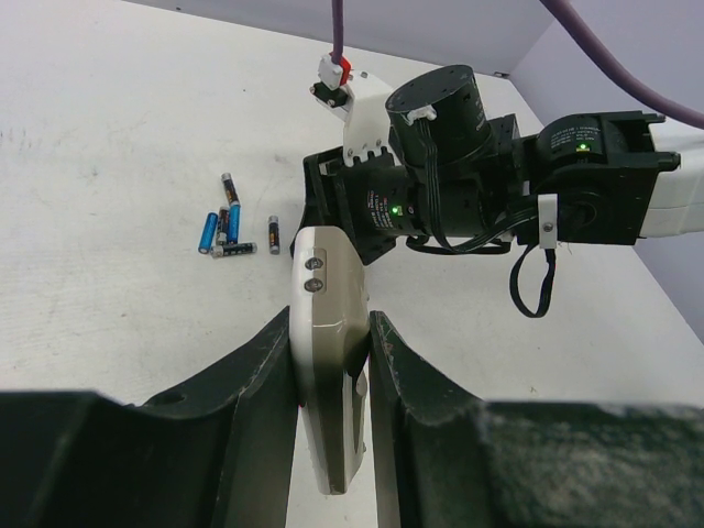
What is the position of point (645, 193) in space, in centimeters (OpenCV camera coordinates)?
(16.2, -4.2, 23.5)

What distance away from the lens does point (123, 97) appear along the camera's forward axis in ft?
1.487

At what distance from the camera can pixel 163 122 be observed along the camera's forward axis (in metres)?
0.459

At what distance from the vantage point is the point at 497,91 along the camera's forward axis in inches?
34.06

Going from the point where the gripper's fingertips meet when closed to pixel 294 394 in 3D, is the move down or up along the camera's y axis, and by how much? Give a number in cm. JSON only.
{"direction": "down", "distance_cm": 1.8}

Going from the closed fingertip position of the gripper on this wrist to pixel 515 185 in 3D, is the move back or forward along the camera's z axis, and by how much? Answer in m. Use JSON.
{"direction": "forward", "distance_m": 0.116}

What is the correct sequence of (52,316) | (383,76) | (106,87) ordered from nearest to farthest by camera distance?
(52,316), (106,87), (383,76)

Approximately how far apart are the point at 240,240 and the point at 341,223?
12.5 centimetres

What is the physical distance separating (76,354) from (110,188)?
0.159 metres

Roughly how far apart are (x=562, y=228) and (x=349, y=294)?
0.614 feet

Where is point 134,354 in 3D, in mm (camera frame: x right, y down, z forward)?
(-164, 65, 327)

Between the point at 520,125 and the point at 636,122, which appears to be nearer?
the point at 636,122

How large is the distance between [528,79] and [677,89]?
29.5 centimetres

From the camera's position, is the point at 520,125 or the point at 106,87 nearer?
the point at 106,87

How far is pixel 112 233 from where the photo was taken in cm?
37.0

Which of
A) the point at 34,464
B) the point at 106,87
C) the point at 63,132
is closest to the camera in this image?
the point at 34,464

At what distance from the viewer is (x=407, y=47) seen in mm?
808

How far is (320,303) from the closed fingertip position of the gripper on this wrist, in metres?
0.036

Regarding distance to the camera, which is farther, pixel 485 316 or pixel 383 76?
pixel 383 76

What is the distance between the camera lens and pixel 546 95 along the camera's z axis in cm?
90.2

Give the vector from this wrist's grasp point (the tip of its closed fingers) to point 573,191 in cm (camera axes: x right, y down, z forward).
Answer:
(13.2, -6.1, 9.4)

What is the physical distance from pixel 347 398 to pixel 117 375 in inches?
9.95

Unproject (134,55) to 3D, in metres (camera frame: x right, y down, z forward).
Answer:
(-0.247, -0.245, 0.491)

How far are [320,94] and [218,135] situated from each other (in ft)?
0.636

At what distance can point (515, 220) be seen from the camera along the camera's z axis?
0.869ft

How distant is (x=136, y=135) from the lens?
1.425 ft

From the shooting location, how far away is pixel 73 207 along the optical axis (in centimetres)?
36.7
